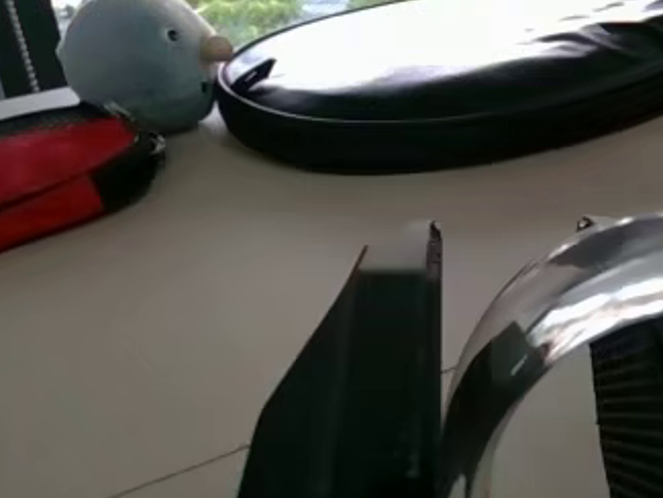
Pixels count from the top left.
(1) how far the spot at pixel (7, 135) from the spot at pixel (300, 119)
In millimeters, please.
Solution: 135 millimeters
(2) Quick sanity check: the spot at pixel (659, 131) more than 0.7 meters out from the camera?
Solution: No
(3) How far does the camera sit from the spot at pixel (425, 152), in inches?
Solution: 13.7 inches
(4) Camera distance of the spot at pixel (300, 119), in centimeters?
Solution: 36.4 centimeters
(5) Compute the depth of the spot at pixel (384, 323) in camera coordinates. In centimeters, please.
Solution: 7.3 centimeters
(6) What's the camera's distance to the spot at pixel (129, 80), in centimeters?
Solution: 41.2 centimeters
